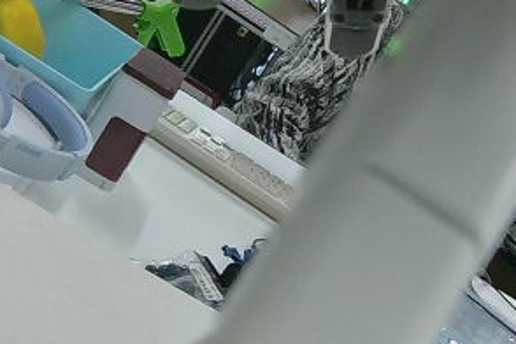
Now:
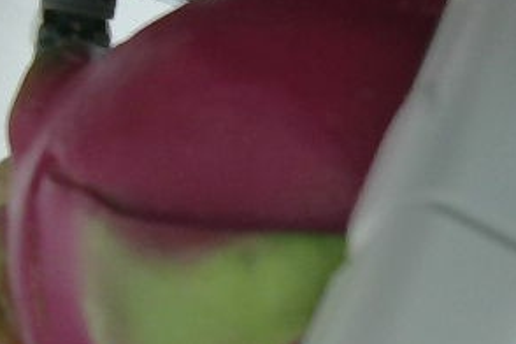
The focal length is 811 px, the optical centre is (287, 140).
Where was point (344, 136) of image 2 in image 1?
out of view
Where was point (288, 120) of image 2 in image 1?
out of view
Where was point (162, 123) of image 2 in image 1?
out of view
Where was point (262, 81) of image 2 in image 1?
out of view
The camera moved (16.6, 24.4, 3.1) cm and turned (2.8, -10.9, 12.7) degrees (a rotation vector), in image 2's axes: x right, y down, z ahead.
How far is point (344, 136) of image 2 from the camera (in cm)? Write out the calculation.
Match in image 1: out of view, so can't triangulate
Depth: about 9.2 cm
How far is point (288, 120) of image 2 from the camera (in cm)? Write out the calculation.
Match in image 1: out of view, so can't triangulate
Depth: about 9.3 cm
